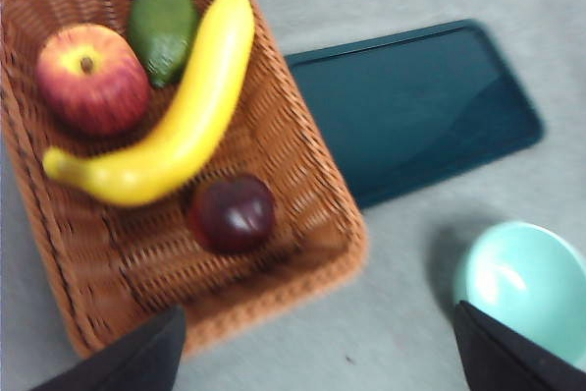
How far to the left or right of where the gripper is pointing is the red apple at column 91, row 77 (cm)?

It's 14.9 centimeters left.

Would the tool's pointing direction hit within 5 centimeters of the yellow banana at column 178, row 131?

No

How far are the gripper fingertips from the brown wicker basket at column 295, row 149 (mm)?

238 millimeters, roughly.

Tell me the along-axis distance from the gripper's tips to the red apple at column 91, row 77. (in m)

About 0.196 meters.

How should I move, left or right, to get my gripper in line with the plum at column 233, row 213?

Easy: left.

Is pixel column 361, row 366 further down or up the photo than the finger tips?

Pixel column 361, row 366 is further down in the photo.

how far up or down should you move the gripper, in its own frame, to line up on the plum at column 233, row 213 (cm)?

It's 3.2 centimeters down.

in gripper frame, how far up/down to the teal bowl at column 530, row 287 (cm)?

Shift 14.3 centimeters down.

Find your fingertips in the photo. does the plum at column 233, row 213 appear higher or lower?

The plum at column 233, row 213 is higher in the photo.

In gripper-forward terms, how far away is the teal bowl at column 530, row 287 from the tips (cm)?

25.9 centimeters from the fingertips.

